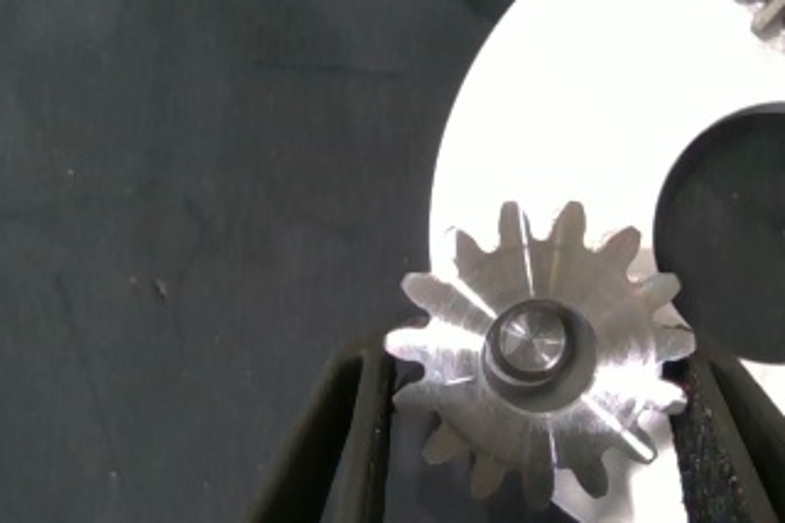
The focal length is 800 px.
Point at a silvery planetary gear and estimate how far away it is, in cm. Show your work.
Position in the image: (540, 349)
Edge pixels: (425, 453), (631, 279)
Size in the image = √((631 - 425)² + (453 - 279)²) = 270 px
True size ≈ 3.6 cm
Distance = focal length · true size / size in the image = 800 · 3.6 / 270 = 10.7 cm
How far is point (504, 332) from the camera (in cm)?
11.1
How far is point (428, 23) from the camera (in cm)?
16.4
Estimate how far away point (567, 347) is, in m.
0.111
